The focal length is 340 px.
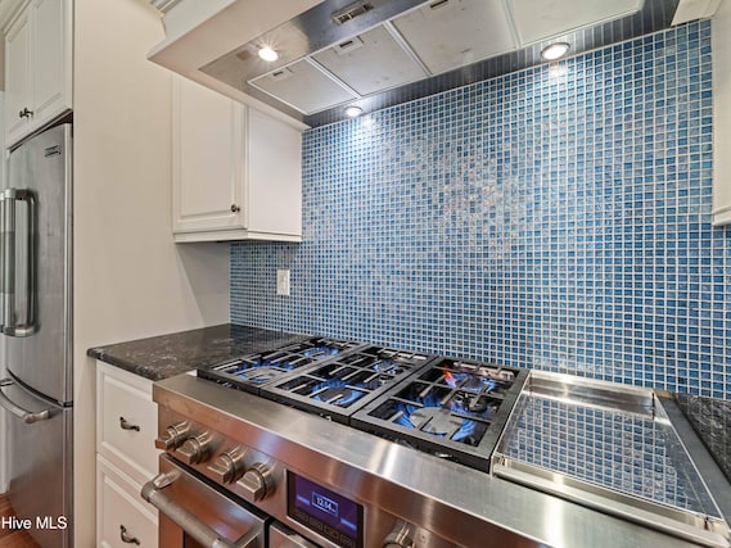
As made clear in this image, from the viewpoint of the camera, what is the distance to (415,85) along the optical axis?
1206 millimetres

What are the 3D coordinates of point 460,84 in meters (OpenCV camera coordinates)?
(0.33, -0.66, 1.20)

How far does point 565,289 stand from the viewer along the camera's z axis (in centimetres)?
105

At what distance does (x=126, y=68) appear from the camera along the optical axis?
1489 mm

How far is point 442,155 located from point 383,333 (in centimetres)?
71

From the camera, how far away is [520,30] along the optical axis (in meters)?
0.90

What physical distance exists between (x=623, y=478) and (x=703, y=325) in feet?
1.85

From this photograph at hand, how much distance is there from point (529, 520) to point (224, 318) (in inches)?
70.1

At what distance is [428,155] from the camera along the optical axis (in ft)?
4.22

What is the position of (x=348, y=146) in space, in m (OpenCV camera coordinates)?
(-0.07, -0.55, 1.48)

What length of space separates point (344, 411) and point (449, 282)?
0.64 metres

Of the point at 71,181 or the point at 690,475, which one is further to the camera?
the point at 71,181

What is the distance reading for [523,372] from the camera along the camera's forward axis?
106 cm

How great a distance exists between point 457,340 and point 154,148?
1596 mm

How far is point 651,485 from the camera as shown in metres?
0.56

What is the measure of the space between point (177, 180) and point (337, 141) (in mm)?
787

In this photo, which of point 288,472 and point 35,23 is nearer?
point 288,472

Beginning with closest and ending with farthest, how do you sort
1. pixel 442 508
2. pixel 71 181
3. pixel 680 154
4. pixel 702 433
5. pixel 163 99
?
pixel 442 508 < pixel 702 433 < pixel 680 154 < pixel 71 181 < pixel 163 99

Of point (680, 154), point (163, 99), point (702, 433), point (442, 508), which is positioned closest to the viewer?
point (442, 508)

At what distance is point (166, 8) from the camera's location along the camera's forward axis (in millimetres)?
1009

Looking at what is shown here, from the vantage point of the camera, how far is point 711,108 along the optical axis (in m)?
0.87

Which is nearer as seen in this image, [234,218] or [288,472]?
[288,472]

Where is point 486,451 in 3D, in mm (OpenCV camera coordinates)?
(215, 318, 621)
